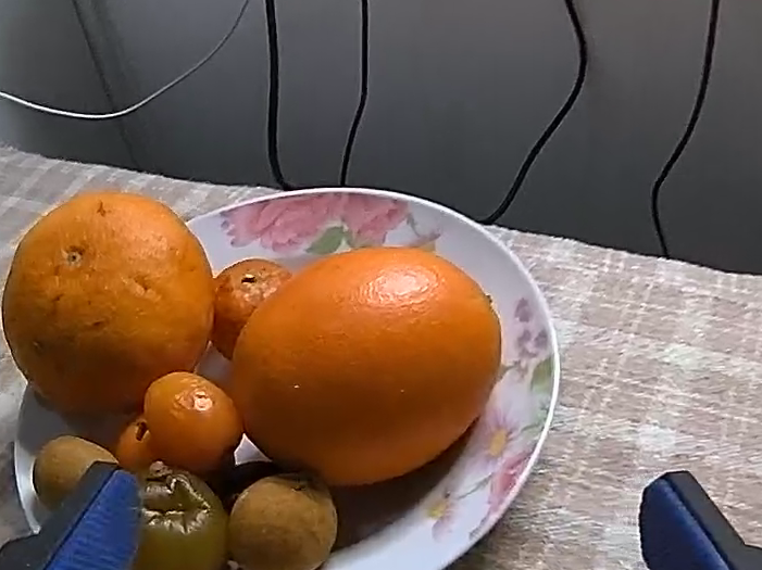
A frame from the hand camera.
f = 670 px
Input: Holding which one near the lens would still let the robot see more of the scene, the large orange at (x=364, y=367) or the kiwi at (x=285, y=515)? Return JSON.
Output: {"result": "the kiwi"}
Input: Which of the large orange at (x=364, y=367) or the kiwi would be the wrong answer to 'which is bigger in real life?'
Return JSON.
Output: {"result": "the kiwi"}
